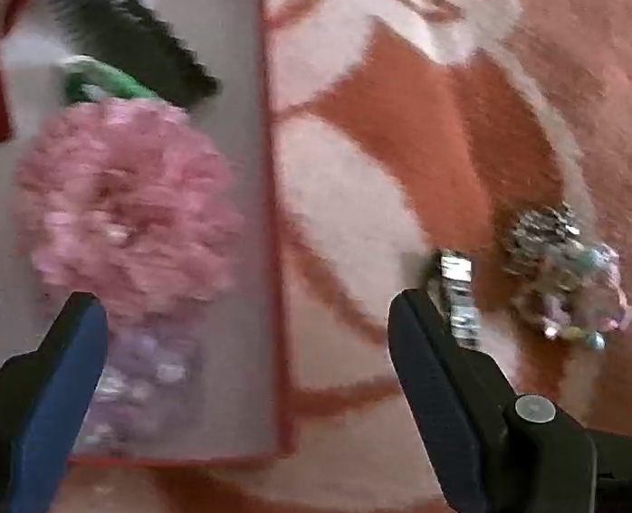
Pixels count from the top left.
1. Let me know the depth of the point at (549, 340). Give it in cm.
27.9
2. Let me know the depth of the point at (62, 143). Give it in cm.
19.8
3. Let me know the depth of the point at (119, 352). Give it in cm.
18.3
